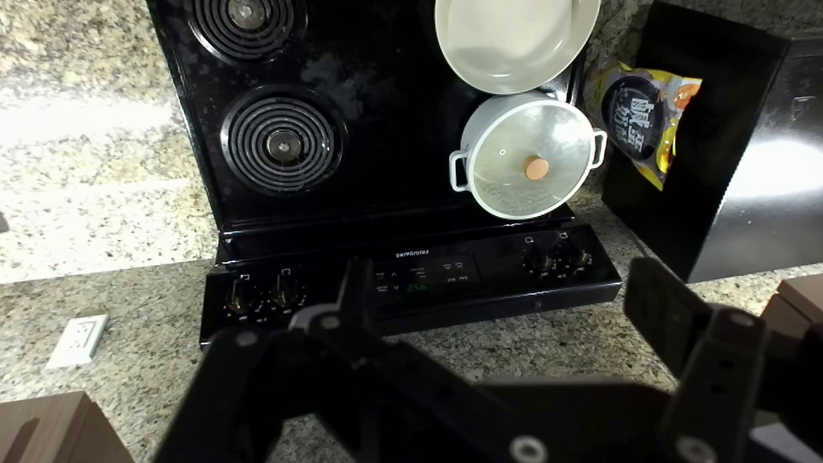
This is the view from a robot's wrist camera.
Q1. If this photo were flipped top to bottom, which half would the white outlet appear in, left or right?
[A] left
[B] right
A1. A

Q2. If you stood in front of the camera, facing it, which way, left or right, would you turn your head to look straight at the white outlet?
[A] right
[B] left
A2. A

